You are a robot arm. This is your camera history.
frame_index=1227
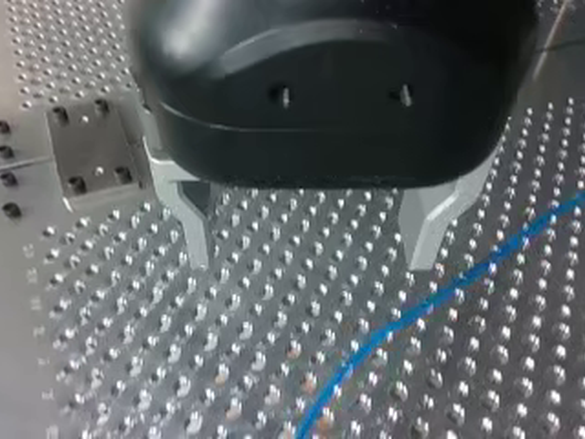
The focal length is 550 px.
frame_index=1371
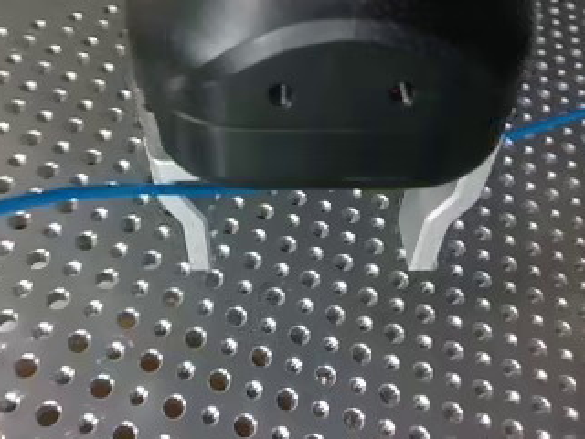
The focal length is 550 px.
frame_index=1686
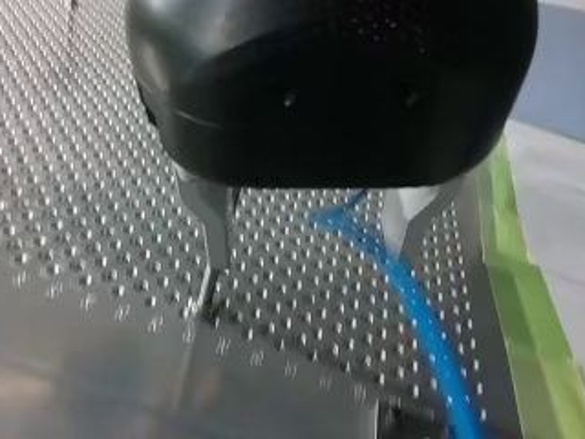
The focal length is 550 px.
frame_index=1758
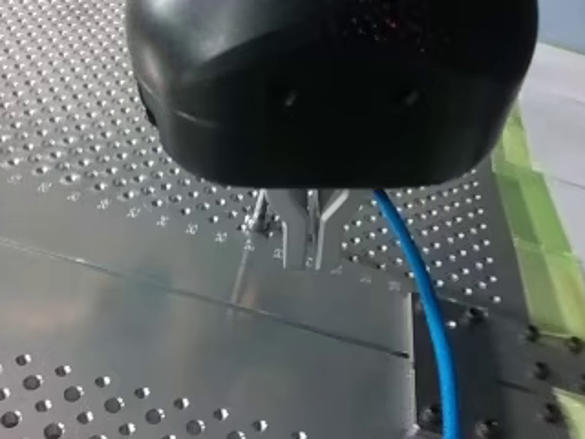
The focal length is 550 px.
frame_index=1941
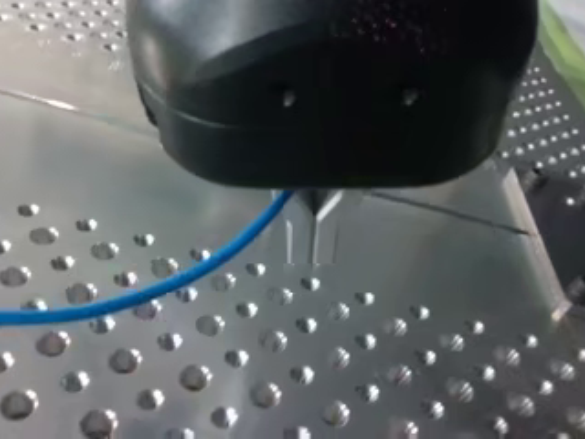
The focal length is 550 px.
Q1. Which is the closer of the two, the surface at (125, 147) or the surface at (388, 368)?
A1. The surface at (388, 368)

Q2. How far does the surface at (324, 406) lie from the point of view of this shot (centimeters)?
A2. Approx. 15.7cm

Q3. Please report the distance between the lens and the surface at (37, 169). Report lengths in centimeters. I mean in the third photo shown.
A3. Approx. 40.1cm

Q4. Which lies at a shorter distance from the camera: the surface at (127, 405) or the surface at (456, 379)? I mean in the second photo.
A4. The surface at (127, 405)

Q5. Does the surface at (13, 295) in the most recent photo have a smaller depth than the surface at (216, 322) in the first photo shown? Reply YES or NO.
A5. YES

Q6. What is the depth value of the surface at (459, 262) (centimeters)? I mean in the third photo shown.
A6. Approx. 45.2cm

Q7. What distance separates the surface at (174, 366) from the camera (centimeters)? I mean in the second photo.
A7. Approx. 21.6cm

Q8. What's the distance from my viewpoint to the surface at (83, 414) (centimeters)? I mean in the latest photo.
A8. Approx. 13.6cm

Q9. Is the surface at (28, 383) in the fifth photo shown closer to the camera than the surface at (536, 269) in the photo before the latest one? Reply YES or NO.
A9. YES

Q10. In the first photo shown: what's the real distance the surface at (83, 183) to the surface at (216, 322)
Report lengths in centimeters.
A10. Approx. 13.6cm

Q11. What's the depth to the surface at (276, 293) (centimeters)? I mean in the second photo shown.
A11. Approx. 24.6cm

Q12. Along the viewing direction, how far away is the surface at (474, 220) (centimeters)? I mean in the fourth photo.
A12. Approx. 45.0cm

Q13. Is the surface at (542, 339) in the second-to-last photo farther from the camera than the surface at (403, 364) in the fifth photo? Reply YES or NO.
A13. YES

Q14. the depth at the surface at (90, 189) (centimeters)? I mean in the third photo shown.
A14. Approx. 39.7cm

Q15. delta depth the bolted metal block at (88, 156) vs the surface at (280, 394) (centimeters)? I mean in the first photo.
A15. Approx. 10.7cm

